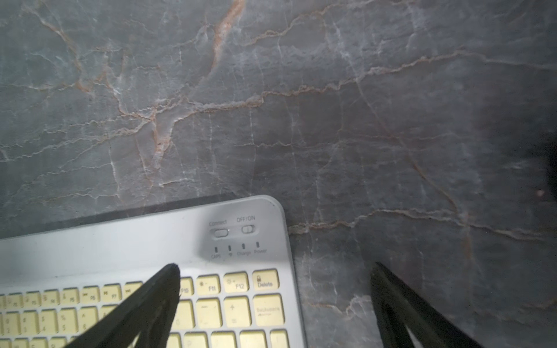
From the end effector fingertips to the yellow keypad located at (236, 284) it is 2.7 cm.
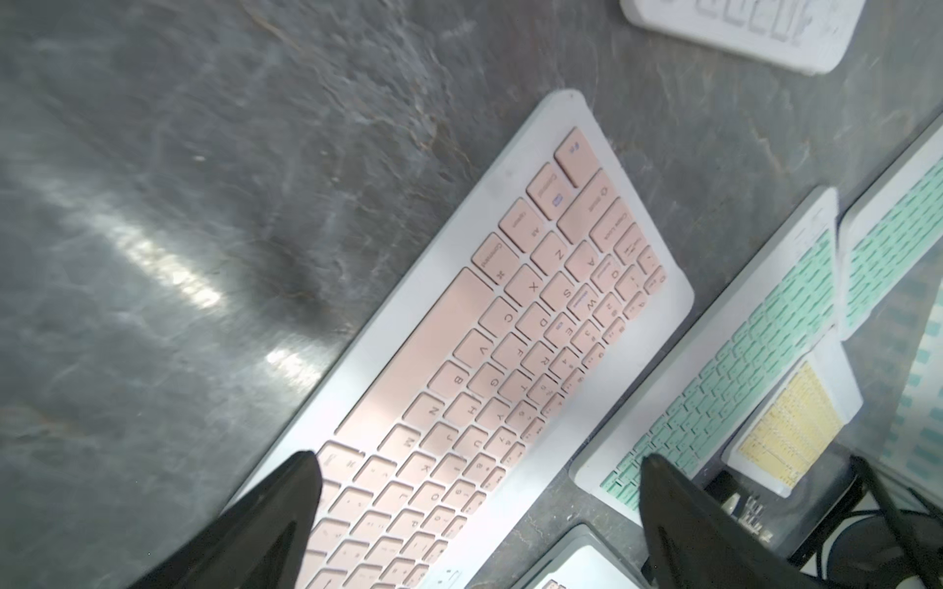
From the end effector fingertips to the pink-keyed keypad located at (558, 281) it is 8.6 cm.
